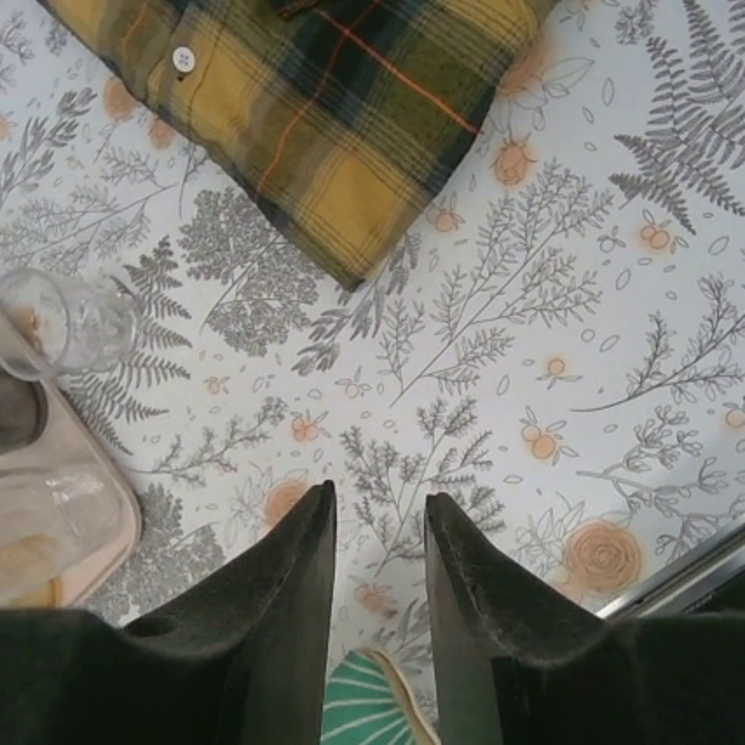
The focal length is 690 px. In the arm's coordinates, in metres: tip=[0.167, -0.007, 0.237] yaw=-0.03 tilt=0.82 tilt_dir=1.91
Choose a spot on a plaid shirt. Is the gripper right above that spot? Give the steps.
Plaid shirt: pixel (342, 109)
Spot straight below the gripper: (545, 405)
Error right in the image ≈ -0.103 m
Error up in the image ≈ 0.153 m
Image right, in the arm's axes = (cos(yaw), sin(yaw)) = (cos(-0.03), sin(-0.03)) = (1.000, -0.030)
Image up, in the arm's axes = (-sin(yaw), cos(yaw)) = (0.030, 1.000)
Move = error right · image right + error up · image up = -0.103 · (1.000, -0.030) + 0.153 · (0.030, 1.000) = (-0.098, 0.156) m
Goal = tip + move = (0.167, -0.007) + (-0.098, 0.156) = (0.069, 0.149) m
Distance to move = √((-0.098)² + 0.156²) = 0.184 m
Lined up (within 0.02 m)? 0.184 ≥ 0.02, so no
